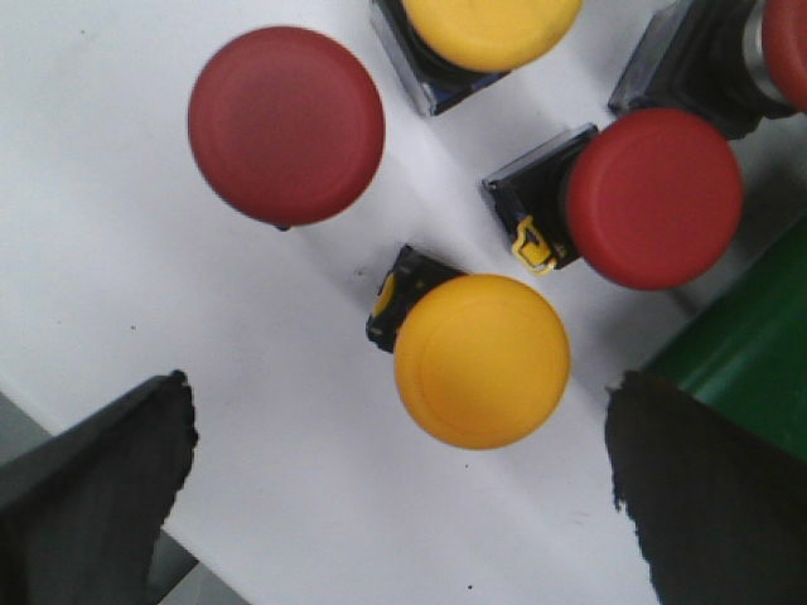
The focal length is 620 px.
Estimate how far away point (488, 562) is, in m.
0.220
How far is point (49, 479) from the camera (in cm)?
6.9
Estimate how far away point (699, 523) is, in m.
0.081
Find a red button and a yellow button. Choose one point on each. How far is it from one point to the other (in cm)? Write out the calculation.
Red button: pixel (286, 114), depth ≈ 11.9 cm
Yellow button: pixel (481, 345), depth ≈ 13.0 cm
Offset in the image plane ≈ 6.0 cm
Depth offset = 13.0 − 11.9 = 1.1 cm
Straight-line distance = √(offset in the image plane² + depth offset²) = √(6.0² + 1.1²) = 6.1 cm
